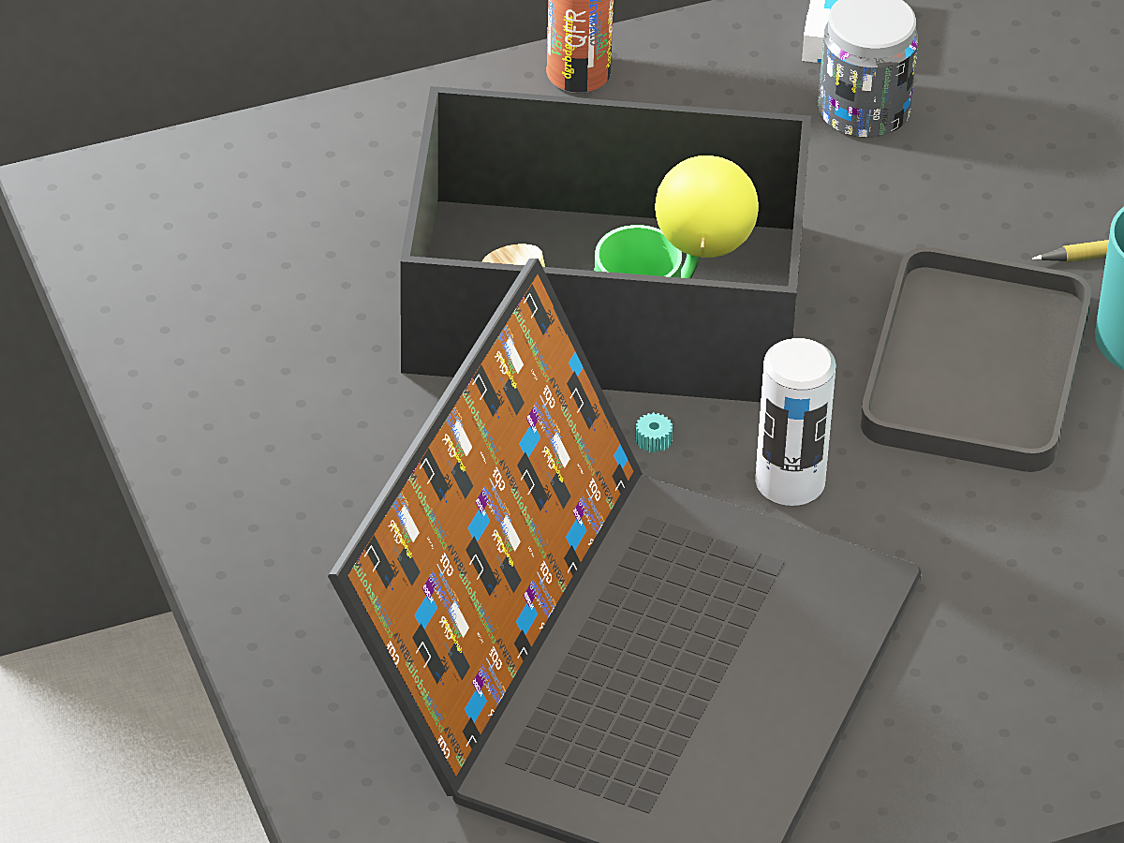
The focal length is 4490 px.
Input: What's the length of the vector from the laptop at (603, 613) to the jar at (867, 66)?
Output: 1.9 ft
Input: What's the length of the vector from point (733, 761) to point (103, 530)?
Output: 3.9 ft
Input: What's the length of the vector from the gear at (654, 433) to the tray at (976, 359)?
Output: 0.9 ft
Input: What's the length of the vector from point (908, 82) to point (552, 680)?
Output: 2.2 ft
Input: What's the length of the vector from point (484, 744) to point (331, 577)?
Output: 0.7 ft
